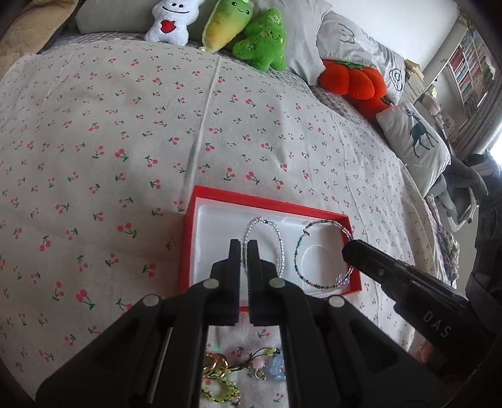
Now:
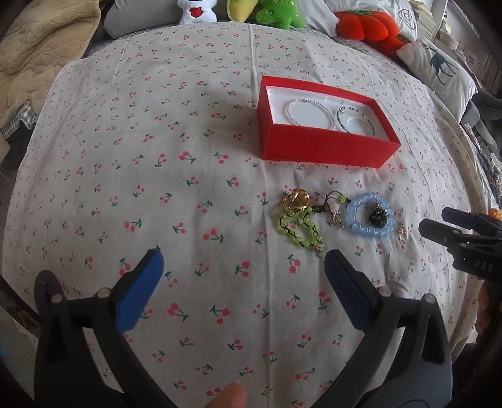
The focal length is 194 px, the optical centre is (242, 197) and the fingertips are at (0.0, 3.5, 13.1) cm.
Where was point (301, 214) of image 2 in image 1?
[217, 372]
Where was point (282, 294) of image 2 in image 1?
out of view
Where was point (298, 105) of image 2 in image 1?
[239, 230]
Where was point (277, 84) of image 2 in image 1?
[215, 197]
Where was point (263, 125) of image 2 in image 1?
[184, 262]
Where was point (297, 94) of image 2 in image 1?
[244, 212]
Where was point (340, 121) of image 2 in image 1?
[295, 260]
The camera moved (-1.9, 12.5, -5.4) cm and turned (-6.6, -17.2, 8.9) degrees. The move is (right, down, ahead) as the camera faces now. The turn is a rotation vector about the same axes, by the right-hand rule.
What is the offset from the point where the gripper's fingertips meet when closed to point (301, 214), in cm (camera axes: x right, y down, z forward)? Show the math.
In image 1: (217, 372)
Lens distortion: too large to triangulate
Depth ≈ 18.7 cm
Right of the camera = (x − centre x) × depth / focal length = (301 − 242) × 18.7 / 194 = 5.7 cm
Down from the camera = (y − centre y) × depth / focal length = (214 − 197) × 18.7 / 194 = 1.6 cm
Offset = (right, down, depth) − fingertips = (5.7, 1.6, 18.7) − (0.0, 3.5, 13.1) = (5.7, -1.9, 5.6) cm
Would the fingertips close on that exact spot? no
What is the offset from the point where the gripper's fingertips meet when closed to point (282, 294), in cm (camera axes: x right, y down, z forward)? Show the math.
In image 1: out of view, so can't triangulate
Depth ≈ 14.7 cm
Right of the camera ≈ 3.4 cm
Down from the camera ≈ 8.2 cm
Offset = (right, down, depth) − fingertips = (3.4, 8.2, 14.7) − (0.0, 3.5, 13.1) = (3.4, 4.7, 1.6) cm
Would the fingertips close on that exact spot? no
